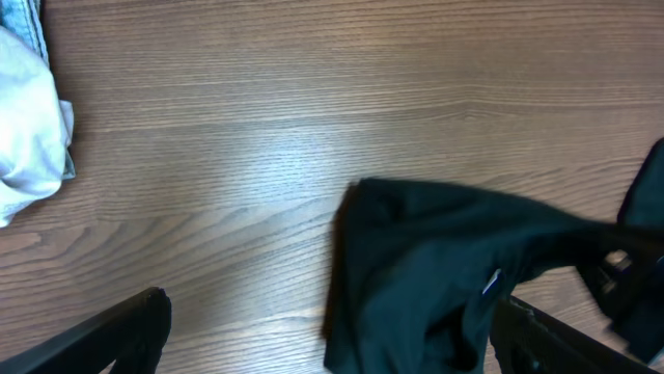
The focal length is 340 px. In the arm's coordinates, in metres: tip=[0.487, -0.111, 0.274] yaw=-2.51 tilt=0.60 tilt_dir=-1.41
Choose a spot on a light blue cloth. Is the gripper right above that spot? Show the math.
Light blue cloth: pixel (19, 20)
Where the gripper would land: (253, 235)
Gap right in the picture ≈ -0.198 m
Gap up in the picture ≈ 0.181 m
Picture right, in the arm's axes = (cos(yaw), sin(yaw)) = (cos(-2.51), sin(-2.51)) = (-0.807, -0.590)
Picture up, in the arm's axes = (-sin(yaw), cos(yaw)) = (0.590, -0.807)
Move = gap right * picture right + gap up * picture up = -0.198 * (-0.807, -0.590) + 0.181 * (0.590, -0.807) = (0.267, -0.029) m
Target = tip + move = (0.487, -0.111) + (0.267, -0.029) = (0.754, -0.140) m
Distance to move = sqrt(0.267^2 + (-0.029)^2) = 0.269 m
Lined up (within 0.02 m)? 0.269 >= 0.02, so no
